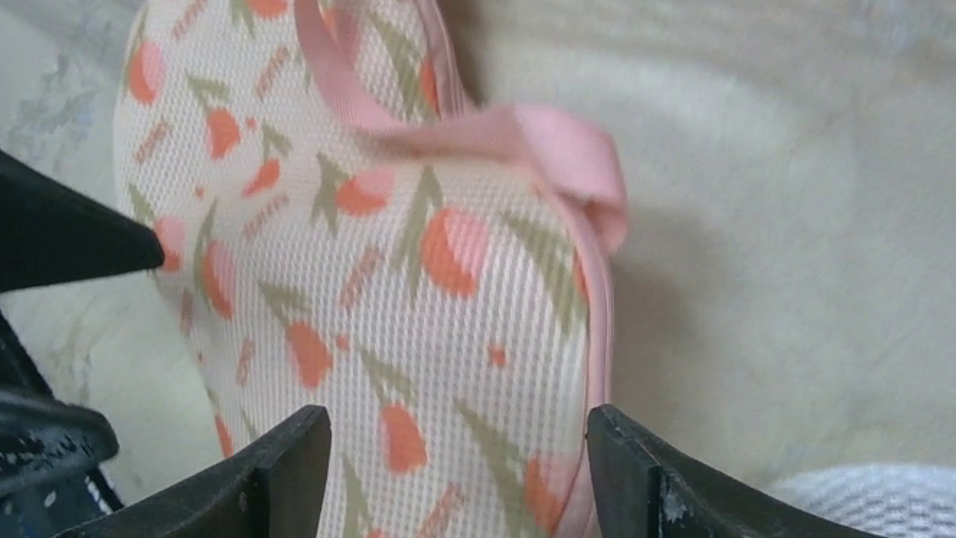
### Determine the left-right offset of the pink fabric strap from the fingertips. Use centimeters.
Right by 2.0 cm

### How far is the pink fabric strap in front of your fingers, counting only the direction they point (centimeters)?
7.2 cm

